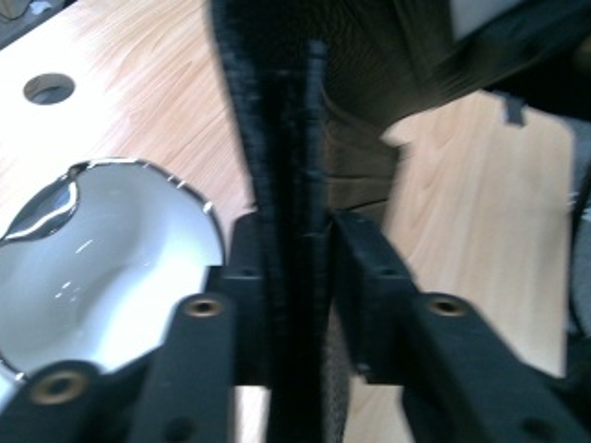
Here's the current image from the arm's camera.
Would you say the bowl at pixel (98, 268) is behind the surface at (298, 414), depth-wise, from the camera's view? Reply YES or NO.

YES.

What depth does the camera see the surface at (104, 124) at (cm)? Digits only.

36.8

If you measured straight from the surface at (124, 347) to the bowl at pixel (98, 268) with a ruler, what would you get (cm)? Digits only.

5.7

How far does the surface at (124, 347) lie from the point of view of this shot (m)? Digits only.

0.250

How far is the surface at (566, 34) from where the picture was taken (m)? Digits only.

0.143

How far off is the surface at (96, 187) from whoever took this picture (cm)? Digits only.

22.7

